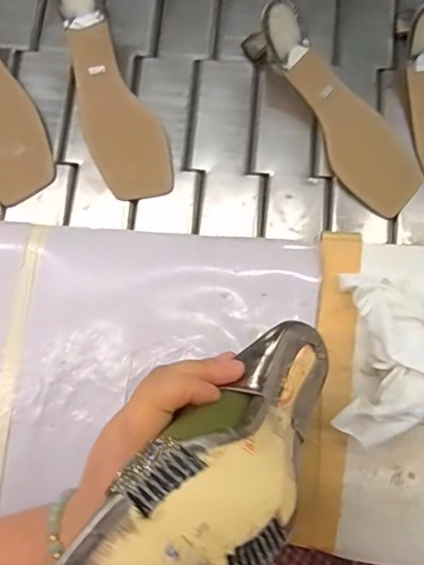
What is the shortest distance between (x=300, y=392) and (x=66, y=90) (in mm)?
407

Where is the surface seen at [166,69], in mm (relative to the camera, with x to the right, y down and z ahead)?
(-46, -223, 545)

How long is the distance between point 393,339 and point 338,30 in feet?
1.191

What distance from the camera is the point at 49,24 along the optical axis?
1.858ft

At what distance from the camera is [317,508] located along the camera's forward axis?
0.380 metres

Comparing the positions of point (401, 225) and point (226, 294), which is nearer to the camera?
point (226, 294)

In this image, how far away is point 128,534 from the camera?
0.225 meters

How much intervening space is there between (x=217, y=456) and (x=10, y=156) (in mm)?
405

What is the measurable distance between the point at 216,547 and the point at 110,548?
0.050 meters

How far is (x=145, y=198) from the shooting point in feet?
1.675

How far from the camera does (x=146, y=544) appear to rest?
0.226 m

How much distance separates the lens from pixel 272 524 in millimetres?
249

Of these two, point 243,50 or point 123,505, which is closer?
point 123,505

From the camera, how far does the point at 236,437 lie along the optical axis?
0.254 meters

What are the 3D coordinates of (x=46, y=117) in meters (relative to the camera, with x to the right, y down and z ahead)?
(-0.169, -0.169, 0.543)

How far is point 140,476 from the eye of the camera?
0.231m

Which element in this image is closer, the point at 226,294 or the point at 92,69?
the point at 226,294

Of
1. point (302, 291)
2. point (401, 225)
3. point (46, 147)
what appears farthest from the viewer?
point (46, 147)

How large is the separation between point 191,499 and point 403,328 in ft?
0.691

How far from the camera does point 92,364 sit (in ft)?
1.397

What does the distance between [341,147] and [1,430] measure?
1.307ft

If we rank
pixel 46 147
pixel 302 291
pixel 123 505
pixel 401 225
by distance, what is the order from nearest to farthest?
pixel 123 505, pixel 302 291, pixel 401 225, pixel 46 147

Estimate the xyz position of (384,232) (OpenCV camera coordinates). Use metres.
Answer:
(0.166, -0.048, 0.480)
